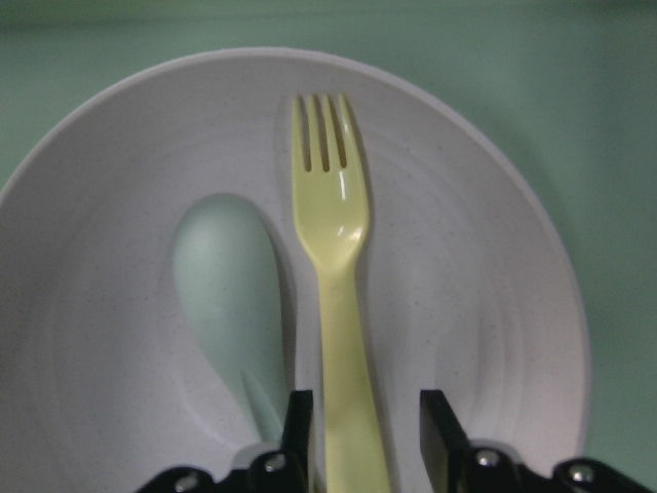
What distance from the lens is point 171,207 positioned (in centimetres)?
16.4

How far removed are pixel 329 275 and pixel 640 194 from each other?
0.109 m

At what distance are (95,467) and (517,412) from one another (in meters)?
0.147

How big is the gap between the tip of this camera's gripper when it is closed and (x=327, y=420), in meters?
0.013

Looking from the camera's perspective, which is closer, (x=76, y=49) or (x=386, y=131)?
(x=386, y=131)

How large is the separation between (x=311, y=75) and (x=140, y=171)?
6.6 centimetres

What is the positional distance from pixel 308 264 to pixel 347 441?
60 millimetres

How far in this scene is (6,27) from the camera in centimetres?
17.4

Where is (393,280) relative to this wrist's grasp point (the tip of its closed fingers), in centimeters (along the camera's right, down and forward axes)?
(1.0, -4.7, 0.3)

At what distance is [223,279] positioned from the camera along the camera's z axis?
0.507 ft

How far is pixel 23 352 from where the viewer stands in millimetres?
163

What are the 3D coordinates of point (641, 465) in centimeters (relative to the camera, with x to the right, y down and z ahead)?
(10.8, 7.5, 16.4)

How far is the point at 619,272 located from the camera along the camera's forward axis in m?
0.162

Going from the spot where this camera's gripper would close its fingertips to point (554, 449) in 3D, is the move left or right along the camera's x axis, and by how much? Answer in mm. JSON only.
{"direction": "right", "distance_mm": 56}

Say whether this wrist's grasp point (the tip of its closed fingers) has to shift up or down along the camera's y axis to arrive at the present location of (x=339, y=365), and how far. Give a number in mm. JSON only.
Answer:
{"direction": "up", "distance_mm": 19}

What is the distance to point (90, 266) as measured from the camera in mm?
166

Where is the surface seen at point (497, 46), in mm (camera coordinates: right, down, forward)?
(57, -69, 162)

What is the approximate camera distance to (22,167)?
145 mm

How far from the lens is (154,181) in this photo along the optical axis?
0.162 m

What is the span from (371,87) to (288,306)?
3.05 inches

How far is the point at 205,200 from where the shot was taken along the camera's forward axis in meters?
0.163

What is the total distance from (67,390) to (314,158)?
4.72 inches

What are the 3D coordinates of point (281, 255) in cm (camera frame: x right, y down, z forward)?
(-1.7, 0.2, 16.6)
